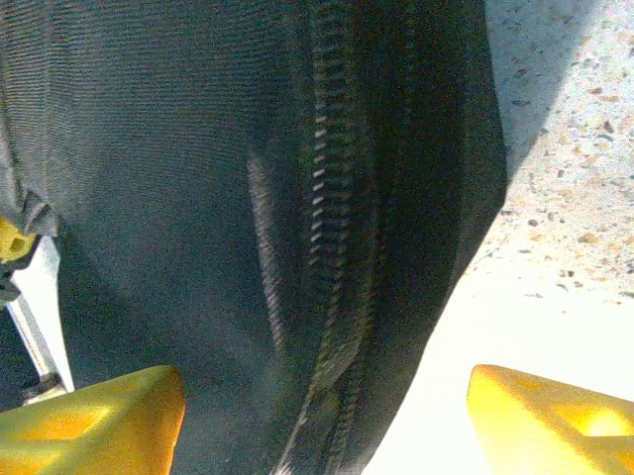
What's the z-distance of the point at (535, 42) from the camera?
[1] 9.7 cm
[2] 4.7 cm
1
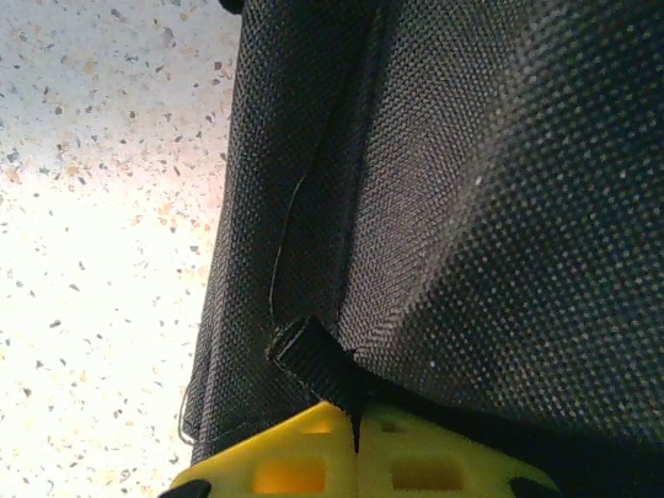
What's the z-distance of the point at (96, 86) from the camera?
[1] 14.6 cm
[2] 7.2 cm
1
